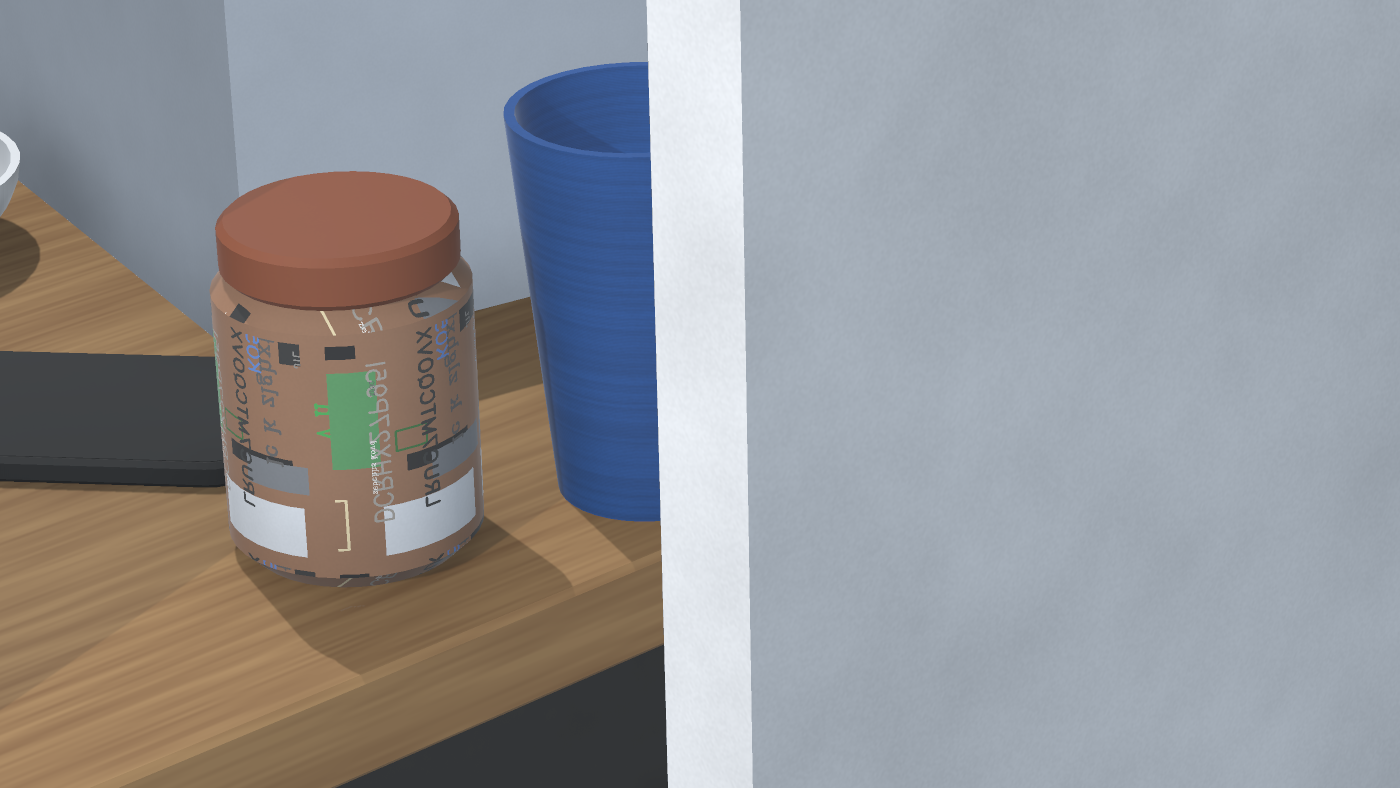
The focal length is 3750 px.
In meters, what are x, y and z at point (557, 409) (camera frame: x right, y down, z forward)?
(-0.040, 0.004, 1.053)

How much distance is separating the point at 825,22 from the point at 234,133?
0.619 meters

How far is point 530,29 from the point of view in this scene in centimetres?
116.5

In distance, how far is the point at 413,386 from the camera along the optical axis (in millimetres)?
999

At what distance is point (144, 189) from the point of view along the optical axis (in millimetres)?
1198

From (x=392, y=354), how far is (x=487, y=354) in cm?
17.0

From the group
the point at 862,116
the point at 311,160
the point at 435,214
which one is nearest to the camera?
the point at 862,116

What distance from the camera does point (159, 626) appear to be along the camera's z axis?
1.006 m

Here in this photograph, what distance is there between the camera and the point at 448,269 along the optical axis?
1.003m

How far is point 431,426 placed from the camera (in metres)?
1.008

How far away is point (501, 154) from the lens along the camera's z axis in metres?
1.176

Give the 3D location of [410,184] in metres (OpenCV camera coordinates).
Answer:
(-0.079, -0.057, 1.027)

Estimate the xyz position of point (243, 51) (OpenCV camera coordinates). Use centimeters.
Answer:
(-13.6, -10.2, 111.4)

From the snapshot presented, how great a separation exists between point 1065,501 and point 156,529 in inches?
20.13

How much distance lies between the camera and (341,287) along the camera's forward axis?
38.70 inches

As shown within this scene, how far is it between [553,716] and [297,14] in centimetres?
131.3

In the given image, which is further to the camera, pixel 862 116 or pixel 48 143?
pixel 48 143

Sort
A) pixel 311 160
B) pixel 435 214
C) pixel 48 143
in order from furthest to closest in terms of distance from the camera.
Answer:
pixel 48 143 > pixel 311 160 > pixel 435 214

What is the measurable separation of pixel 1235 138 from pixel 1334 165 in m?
0.027

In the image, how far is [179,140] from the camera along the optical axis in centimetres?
116.1

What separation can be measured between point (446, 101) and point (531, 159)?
0.151 m
